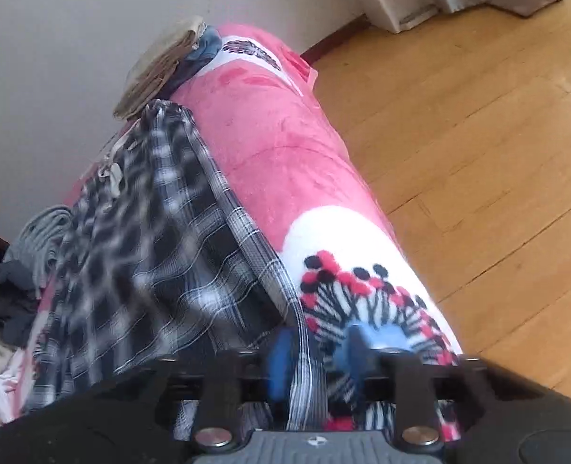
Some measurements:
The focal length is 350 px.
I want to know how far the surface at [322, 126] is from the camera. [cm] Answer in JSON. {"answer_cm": 36.5}
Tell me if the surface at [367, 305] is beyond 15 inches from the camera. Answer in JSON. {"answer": false}
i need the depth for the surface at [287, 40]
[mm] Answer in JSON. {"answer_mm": 1432}
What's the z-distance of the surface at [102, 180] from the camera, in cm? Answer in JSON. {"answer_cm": 54.8}
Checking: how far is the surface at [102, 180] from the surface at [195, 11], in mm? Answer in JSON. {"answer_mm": 1105}
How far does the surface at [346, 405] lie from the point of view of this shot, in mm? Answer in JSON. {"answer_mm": 150}
